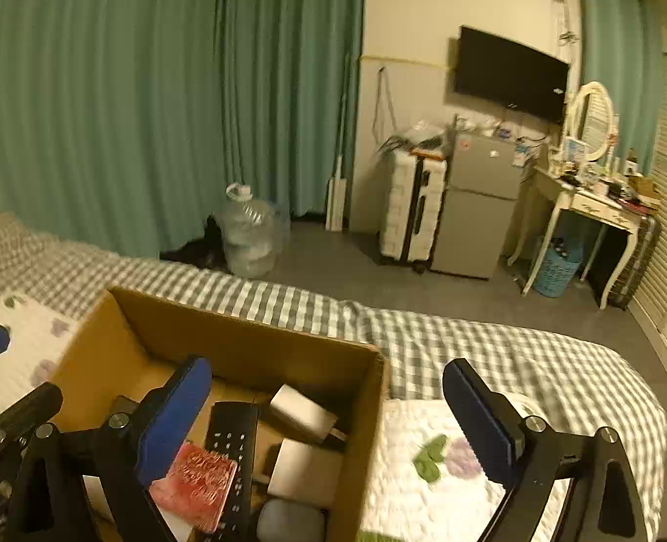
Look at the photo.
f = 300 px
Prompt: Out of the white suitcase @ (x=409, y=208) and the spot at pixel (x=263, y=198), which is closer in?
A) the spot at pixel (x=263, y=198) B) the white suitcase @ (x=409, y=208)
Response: B)

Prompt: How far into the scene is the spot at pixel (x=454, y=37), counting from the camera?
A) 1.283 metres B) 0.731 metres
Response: A)

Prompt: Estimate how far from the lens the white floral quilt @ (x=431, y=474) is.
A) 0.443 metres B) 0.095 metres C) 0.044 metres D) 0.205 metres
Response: D)

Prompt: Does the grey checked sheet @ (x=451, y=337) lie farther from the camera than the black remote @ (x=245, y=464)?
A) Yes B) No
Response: A)

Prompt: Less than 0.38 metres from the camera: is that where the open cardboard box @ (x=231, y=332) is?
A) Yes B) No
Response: A)

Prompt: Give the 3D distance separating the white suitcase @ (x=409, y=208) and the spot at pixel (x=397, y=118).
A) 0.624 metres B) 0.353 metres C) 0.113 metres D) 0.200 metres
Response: A)

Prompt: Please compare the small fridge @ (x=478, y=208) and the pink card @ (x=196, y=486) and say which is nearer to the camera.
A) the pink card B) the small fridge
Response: A)

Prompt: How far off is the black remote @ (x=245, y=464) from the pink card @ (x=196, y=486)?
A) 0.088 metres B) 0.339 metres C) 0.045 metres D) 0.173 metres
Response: C)

